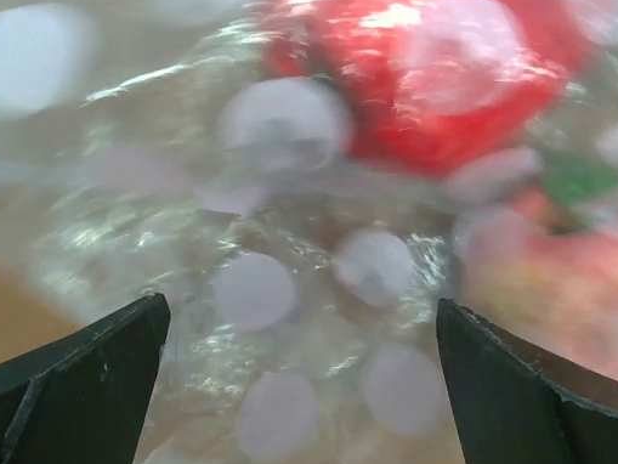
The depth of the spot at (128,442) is 120 millimeters.
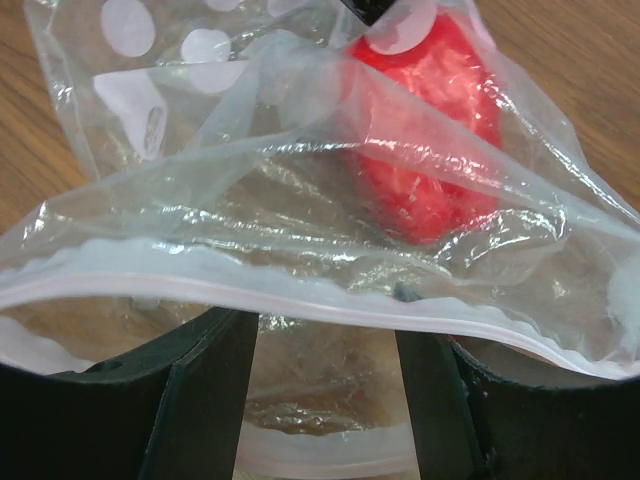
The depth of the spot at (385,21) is 163 millimeters.
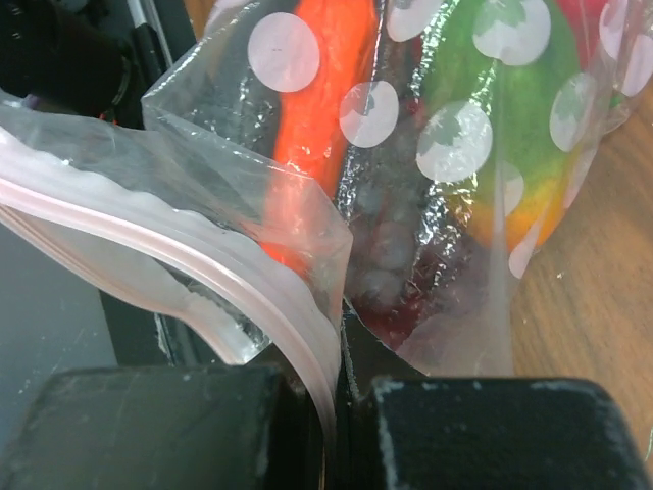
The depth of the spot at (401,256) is 137 millimeters.
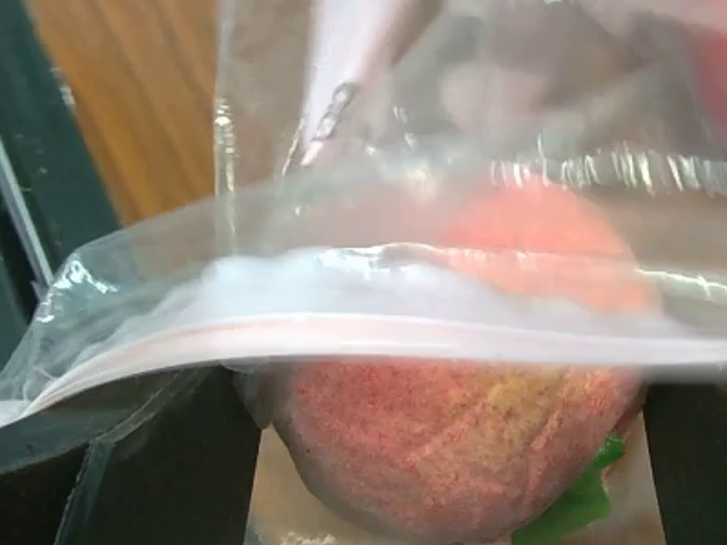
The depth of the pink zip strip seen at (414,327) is 110 millimeters.
